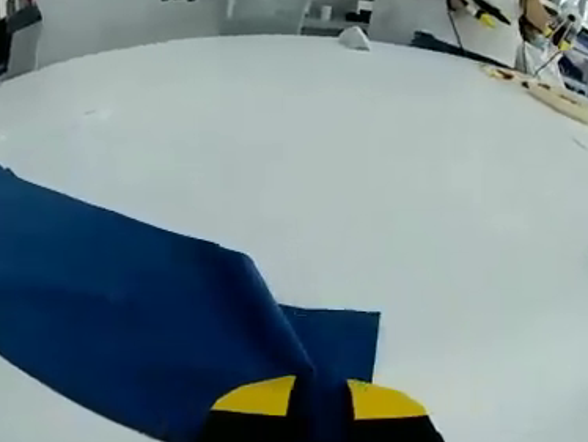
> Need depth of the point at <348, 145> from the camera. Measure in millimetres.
279
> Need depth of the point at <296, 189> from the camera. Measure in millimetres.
223
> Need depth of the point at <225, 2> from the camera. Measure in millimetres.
2030
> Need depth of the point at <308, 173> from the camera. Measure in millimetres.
240
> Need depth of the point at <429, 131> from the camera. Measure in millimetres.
319
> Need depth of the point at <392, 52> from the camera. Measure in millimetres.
693
